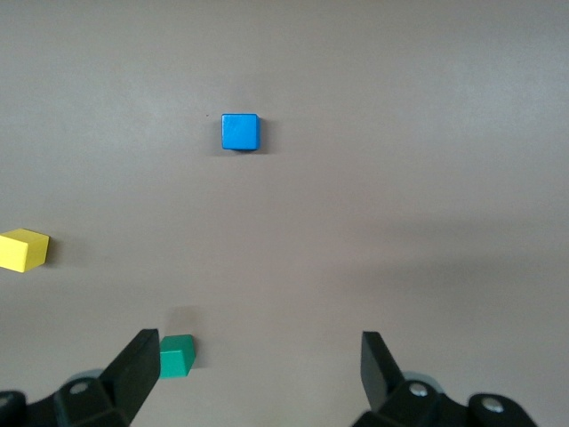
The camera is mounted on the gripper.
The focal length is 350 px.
the blue block located at (241, 132) width: 5.5 cm
estimated depth of the blue block located at (241, 132): 48.3 cm
the yellow block located at (22, 249) camera range: 51.8 cm
